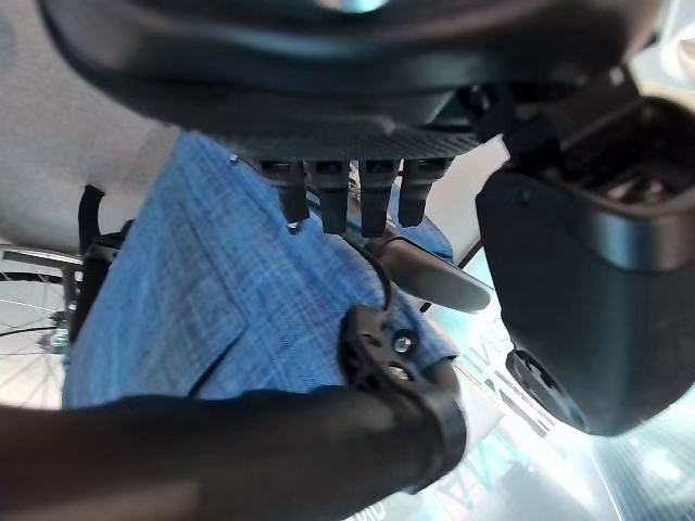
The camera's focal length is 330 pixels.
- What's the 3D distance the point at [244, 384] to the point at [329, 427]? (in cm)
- The distance is about 14.7 centimeters.
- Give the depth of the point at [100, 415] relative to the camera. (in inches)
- 2.8 inches from the camera.
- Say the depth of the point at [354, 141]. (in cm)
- That's 7.1 centimeters.
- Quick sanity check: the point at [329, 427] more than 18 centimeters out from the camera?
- No
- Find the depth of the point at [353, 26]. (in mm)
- Looks like 43 millimeters.
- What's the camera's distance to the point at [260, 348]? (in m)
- About 0.223 meters from the camera.
